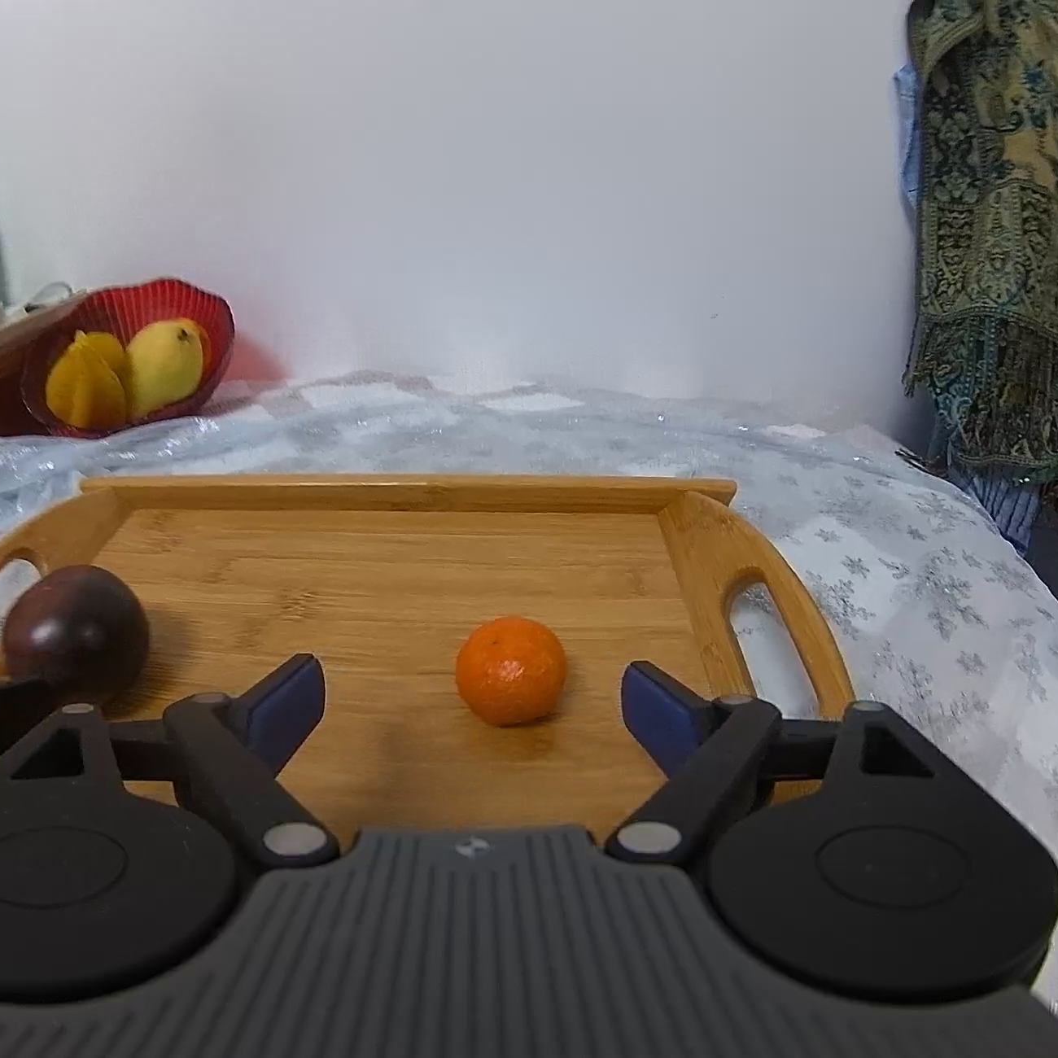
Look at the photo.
### From the camera's view, does putting your hand on the right side of the purple fruit seen at column 76, row 636 and pushing move the purple fruit seen at column 76, row 636 toward the small orange tangerine seen at column 511, row 670?
A. yes B. no
B. no

### Moving sideways at a steady speed, the purple fruit seen at column 76, row 636 would exit the picture slowest by heading which way, left or right?
A. right B. left
A. right

